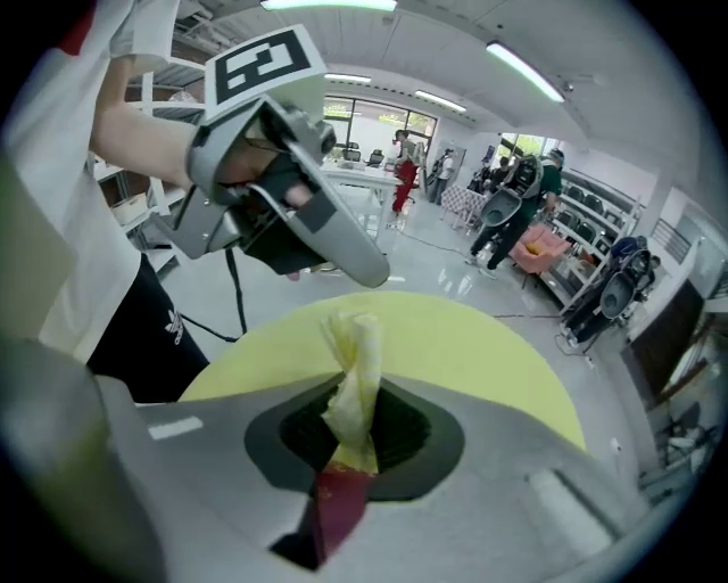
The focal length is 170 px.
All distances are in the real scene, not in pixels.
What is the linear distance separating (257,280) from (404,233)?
1917 millimetres

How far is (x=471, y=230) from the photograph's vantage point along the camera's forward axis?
3028 mm

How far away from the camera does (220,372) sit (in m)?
0.14

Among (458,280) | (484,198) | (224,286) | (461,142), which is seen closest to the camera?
(224,286)

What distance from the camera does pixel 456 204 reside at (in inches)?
108.74

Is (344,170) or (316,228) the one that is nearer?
(316,228)

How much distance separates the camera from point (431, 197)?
390.7cm

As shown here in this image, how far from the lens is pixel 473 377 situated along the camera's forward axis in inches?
7.29

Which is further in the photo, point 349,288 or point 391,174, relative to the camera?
point 349,288

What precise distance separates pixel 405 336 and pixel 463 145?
544.6cm

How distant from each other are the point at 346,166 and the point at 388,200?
1.231 ft

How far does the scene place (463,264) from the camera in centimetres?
196.8

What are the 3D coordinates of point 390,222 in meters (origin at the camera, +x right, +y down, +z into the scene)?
(0.465, -1.009, 2.547)

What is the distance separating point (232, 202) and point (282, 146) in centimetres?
4.6

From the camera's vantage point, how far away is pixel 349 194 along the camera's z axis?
4.321 feet

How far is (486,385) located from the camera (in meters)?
0.18

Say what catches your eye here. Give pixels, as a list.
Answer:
- yellow cloth (355, 358)

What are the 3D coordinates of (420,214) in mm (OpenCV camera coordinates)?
(1150, -1409, 3071)
